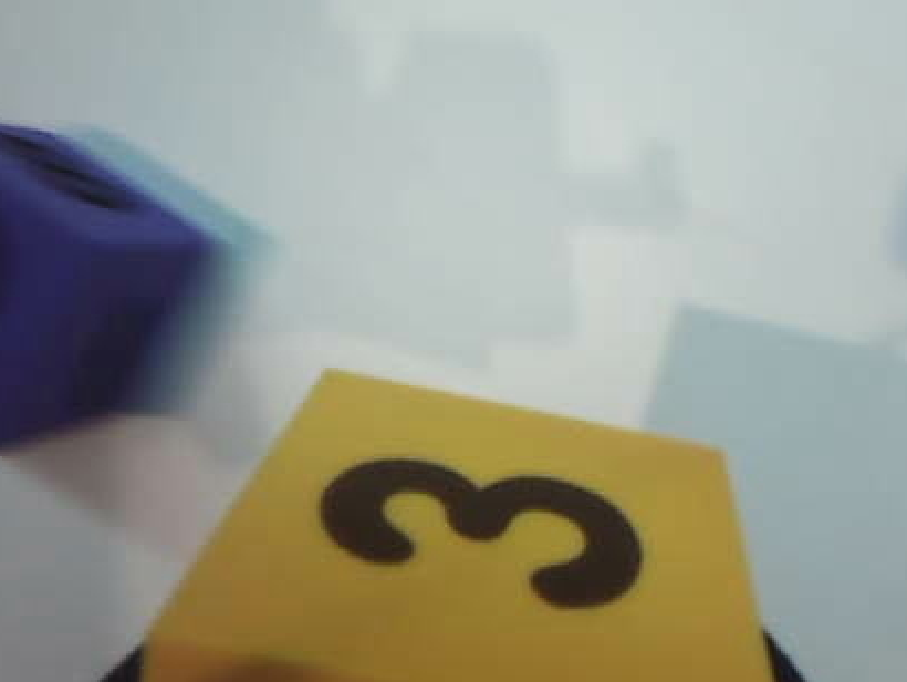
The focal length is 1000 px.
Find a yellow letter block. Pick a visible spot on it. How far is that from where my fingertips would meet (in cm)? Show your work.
Where the fingertips would meet: pixel (469, 650), depth ≈ 9.6 cm
Yellow letter block: pixel (454, 594), depth ≈ 8.8 cm
Forward = object depth - fingertip depth = 8.8 - 9.6 = -0.8 cm
Right of the fingertips ≈ -0.1 cm
Down from the fingertips ≈ -0.8 cm
Straight-line distance = √(forward² + right² + down²) = √((-0.8)² + (-0.1)² + (-0.8)²) = 1.1 cm
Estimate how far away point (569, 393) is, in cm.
23.3
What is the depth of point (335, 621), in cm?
8.2
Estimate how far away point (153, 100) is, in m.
0.25
